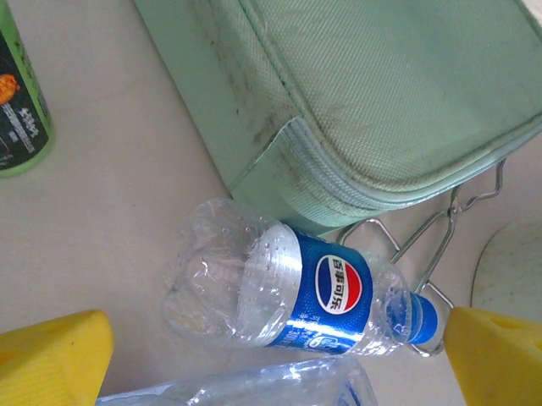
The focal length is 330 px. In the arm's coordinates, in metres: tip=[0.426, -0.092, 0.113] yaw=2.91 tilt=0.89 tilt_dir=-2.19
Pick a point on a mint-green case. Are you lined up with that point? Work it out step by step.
Mint-green case: at (341, 112)
Where the gripper would land if lowered vertically: (231, 326)
Error right in the image: about 0.028 m
Error up in the image: about 0.080 m
Image right, in the arm's axes = (cos(yaw), sin(yaw)) = (cos(2.91), sin(2.91)) = (-0.973, 0.230)
Image up, in the arm's axes = (-sin(yaw), cos(yaw)) = (-0.230, -0.973)
Move = error right * image right + error up * image up = 0.028 * (-0.973, 0.230) + 0.080 * (-0.230, -0.973) = (-0.046, -0.071) m
Goal = tip + move = (0.426, -0.092) + (-0.046, -0.071) = (0.380, -0.163) m
Length of the move = sqrt((-0.046)^2 + (-0.071)^2) = 0.085 m
Lined up (within 0.02 m)? 0.085 >= 0.02, so no
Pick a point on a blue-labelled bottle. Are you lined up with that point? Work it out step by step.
Blue-labelled bottle: at (260, 283)
Where the gripper would land if lowered vertically: (231, 326)
Error right in the image: about 0.009 m
Error up in the image: about 0.015 m
Image right, in the arm's axes = (cos(yaw), sin(yaw)) = (cos(2.91), sin(2.91)) = (-0.973, 0.230)
Image up, in the arm's axes = (-sin(yaw), cos(yaw)) = (-0.230, -0.973)
Move = error right * image right + error up * image up = 0.009 * (-0.973, 0.230) + 0.015 * (-0.230, -0.973) = (-0.012, -0.013) m
Goal = tip + move = (0.426, -0.092) + (-0.012, -0.013) = (0.414, -0.105) m
Length of the move = sqrt((-0.012)^2 + (-0.013)^2) = 0.018 m
Lined up (within 0.02 m)? 0.018 < 0.02, so yes
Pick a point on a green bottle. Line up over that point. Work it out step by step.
Green bottle: at (25, 118)
Where the gripper would land if lowered vertically: (231, 326)
Error right in the image: about -0.086 m
Error up in the image: about 0.077 m
Image right, in the arm's axes = (cos(yaw), sin(yaw)) = (cos(2.91), sin(2.91)) = (-0.973, 0.230)
Image up, in the arm's axes = (-sin(yaw), cos(yaw)) = (-0.230, -0.973)
Move = error right * image right + error up * image up = -0.086 * (-0.973, 0.230) + 0.077 * (-0.230, -0.973) = (0.066, -0.095) m
Goal = tip + move = (0.426, -0.092) + (0.066, -0.095) = (0.492, -0.187) m
Length of the move = sqrt(0.066^2 + (-0.095)^2) = 0.116 m
Lined up to begin with (within 0.02 m)? 0.116 >= 0.02, so no
